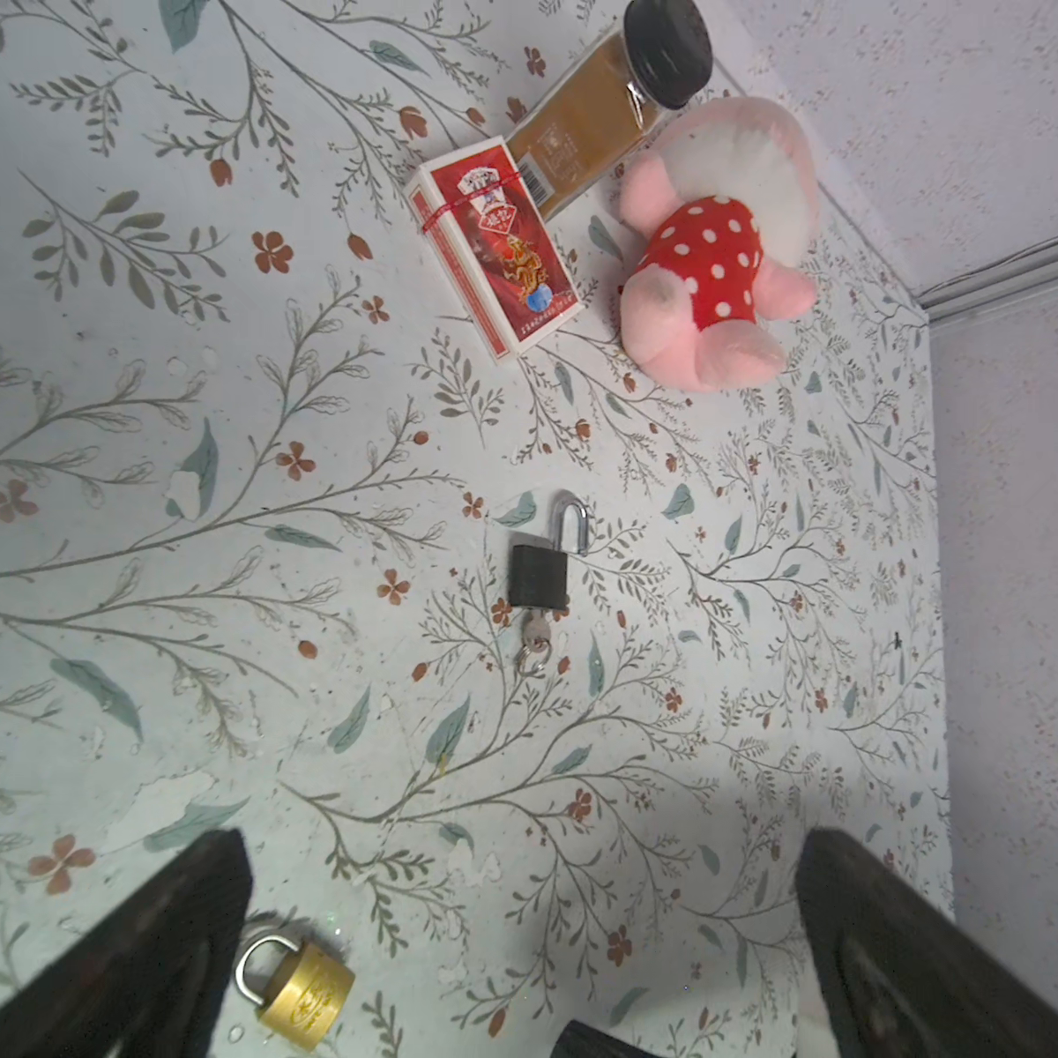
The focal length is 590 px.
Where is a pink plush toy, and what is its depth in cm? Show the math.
Location: (718, 189)
Edges: (718, 99), (720, 388)
Size in pixels = √((720 - 718)² + (388 - 99)²) = 289 px
Physical size ≈ 16.7 cm
Depth = focal length × physical size / size in pixels = 590 × 16.7 / 289 = 34.1 cm
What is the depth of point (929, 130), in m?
0.565
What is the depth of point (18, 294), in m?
0.187
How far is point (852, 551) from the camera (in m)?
0.523
